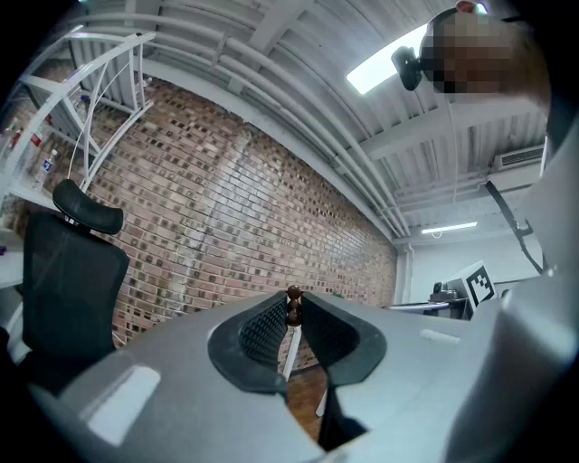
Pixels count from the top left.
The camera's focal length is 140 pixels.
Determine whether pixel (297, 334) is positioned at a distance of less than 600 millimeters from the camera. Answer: No.
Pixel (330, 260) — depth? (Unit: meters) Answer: 1.564
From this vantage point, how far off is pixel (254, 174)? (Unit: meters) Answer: 1.095
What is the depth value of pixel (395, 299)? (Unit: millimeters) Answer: 3146
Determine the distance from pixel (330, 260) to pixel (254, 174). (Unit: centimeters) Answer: 123.4
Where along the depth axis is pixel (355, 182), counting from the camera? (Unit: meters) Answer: 1.756
